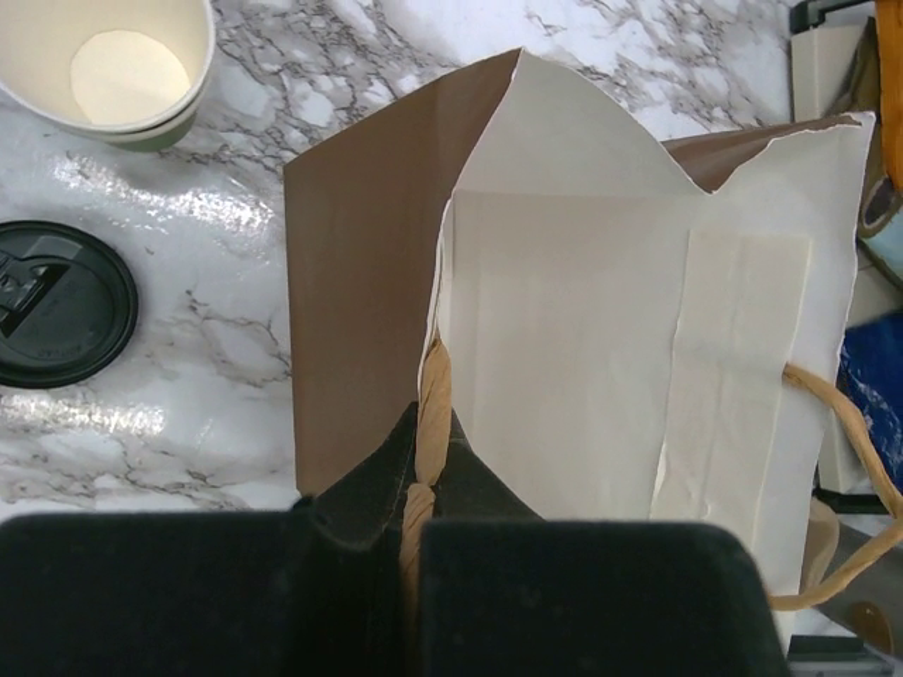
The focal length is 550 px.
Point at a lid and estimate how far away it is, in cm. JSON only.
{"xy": [67, 288], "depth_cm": 31.2}
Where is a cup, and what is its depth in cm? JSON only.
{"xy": [43, 31], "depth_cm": 24.4}
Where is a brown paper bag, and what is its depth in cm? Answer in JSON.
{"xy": [618, 285], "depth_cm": 27.2}
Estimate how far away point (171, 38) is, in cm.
29.7
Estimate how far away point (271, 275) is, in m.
0.369
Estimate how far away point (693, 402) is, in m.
0.282
